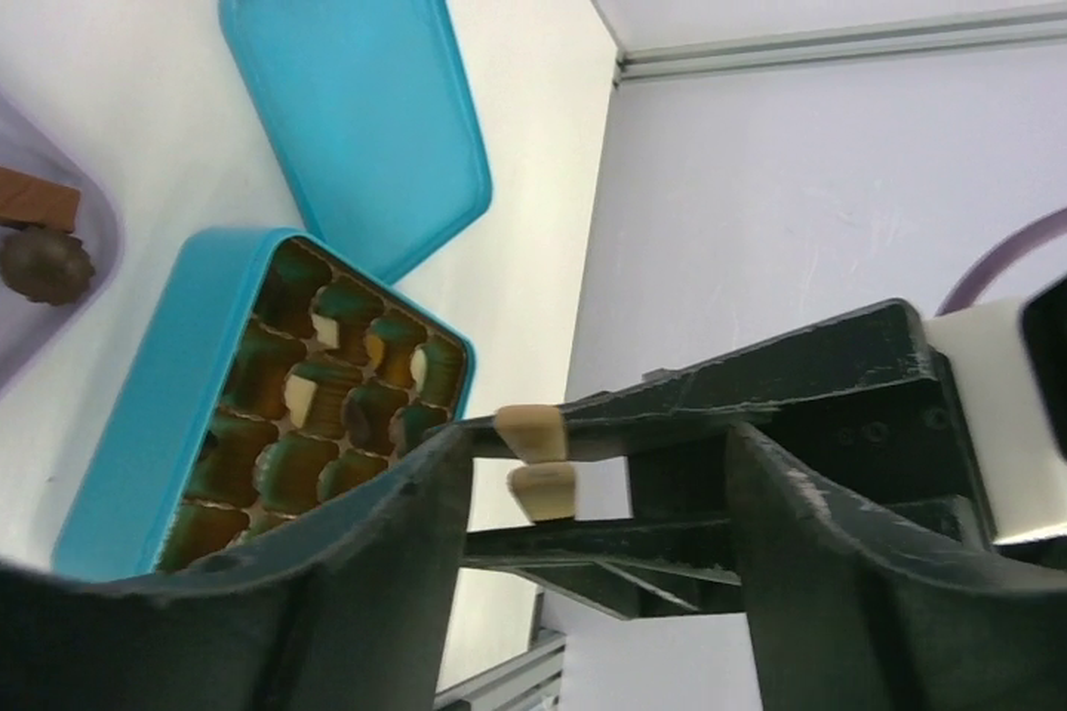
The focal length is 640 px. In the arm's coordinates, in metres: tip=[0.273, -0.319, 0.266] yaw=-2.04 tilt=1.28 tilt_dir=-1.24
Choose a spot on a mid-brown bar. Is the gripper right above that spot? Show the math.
Mid-brown bar: pixel (15, 199)
Spot straight below the gripper: (541, 432)
Offset right in the picture ≈ 0.005 m (as if seen from straight overhead; perspective puts the point's pixel left of the landing spot)
Offset up in the picture ≈ 0.067 m
Picture right, in the arm's axes = (cos(yaw), sin(yaw)) = (cos(-2.04), sin(-2.04)) = (-0.452, -0.892)
Picture up, in the arm's axes = (-sin(yaw), cos(yaw)) = (0.892, -0.452)
Move = offset right * picture right + offset up * picture up = 0.005 * (-0.452, -0.892) + 0.067 * (0.892, -0.452) = (0.058, -0.035) m
Goal = tip + move = (0.273, -0.319) + (0.058, -0.035) = (0.331, -0.354) m
Distance to move = sqrt(0.058^2 + (-0.035)^2) = 0.068 m
Lined up (within 0.02 m)? 0.068 >= 0.02, so no
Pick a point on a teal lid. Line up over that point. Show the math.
Teal lid: pixel (351, 65)
Spot straight below the gripper: (541, 432)
Offset right in the picture ≈ 0.188 m (as if seen from straight overhead; perspective puts the point's pixel left of the landing spot)
Offset up in the picture ≈ 0.167 m
Picture right, in the arm's axes = (cos(yaw), sin(yaw)) = (cos(-2.04), sin(-2.04)) = (-0.452, -0.892)
Picture up, in the arm's axes = (-sin(yaw), cos(yaw)) = (0.892, -0.452)
Move = offset right * picture right + offset up * picture up = 0.188 * (-0.452, -0.892) + 0.167 * (0.892, -0.452) = (0.064, -0.243) m
Goal = tip + move = (0.273, -0.319) + (0.064, -0.243) = (0.337, -0.562) m
Distance to move = sqrt(0.064^2 + (-0.243)^2) = 0.251 m
Lined up before the move (within 0.02 m)? 0.251 >= 0.02, so no
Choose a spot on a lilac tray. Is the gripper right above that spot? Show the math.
Lilac tray: pixel (6, 141)
Spot straight below the gripper: (541, 432)
Offset right in the picture ≈ 0.010 m (as if seen from straight overhead; perspective puts the point's pixel left of the landing spot)
Offset up in the picture ≈ 0.089 m
Picture right, in the arm's axes = (cos(yaw), sin(yaw)) = (cos(-2.04), sin(-2.04)) = (-0.452, -0.892)
Picture up, in the arm's axes = (-sin(yaw), cos(yaw)) = (0.892, -0.452)
Move = offset right * picture right + offset up * picture up = 0.010 * (-0.452, -0.892) + 0.089 * (0.892, -0.452) = (0.075, -0.049) m
Goal = tip + move = (0.273, -0.319) + (0.075, -0.049) = (0.348, -0.368) m
Distance to move = sqrt(0.075^2 + (-0.049)^2) = 0.090 m
Lined up (within 0.02 m)? 0.090 >= 0.02, so no
